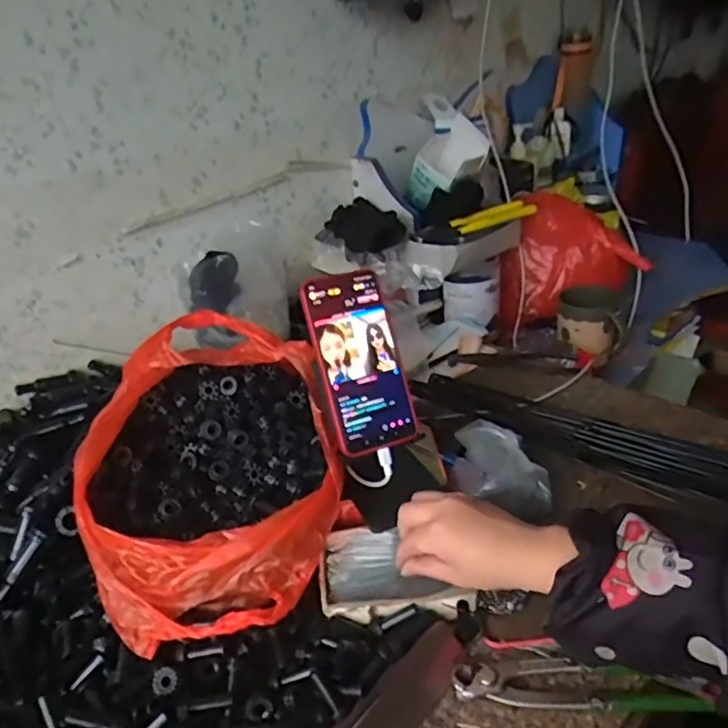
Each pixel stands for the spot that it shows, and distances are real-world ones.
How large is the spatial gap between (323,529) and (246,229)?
411mm

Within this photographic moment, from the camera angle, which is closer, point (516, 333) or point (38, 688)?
point (38, 688)

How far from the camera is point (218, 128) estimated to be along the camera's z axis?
77.2 centimetres

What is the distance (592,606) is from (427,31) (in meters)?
0.915

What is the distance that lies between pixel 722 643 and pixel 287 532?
0.991ft

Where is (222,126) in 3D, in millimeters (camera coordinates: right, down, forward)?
(-186, -312, 773)

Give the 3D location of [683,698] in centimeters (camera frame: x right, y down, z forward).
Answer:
(22.1, 23.2, 40.7)

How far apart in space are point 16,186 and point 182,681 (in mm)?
525

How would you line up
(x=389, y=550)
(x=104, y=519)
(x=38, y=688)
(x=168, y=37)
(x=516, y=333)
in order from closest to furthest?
(x=38, y=688)
(x=104, y=519)
(x=389, y=550)
(x=168, y=37)
(x=516, y=333)

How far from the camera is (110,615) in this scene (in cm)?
45.5

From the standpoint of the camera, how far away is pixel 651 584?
1.178ft

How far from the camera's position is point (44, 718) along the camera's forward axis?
1.316 ft

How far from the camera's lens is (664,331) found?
1133mm

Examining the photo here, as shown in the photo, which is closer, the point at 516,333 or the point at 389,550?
the point at 389,550

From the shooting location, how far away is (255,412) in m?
0.568

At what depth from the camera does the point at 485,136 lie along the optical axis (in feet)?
2.971

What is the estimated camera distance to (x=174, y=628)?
1.448 ft

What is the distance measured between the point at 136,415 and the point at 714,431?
2.025 ft

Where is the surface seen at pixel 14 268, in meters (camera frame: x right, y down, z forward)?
(-0.387, -0.106, 0.651)

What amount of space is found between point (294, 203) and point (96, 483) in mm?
537

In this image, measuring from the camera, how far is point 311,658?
0.469 metres

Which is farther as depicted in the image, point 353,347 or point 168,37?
point 168,37

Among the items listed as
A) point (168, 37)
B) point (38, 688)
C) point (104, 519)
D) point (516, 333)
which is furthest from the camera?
point (516, 333)
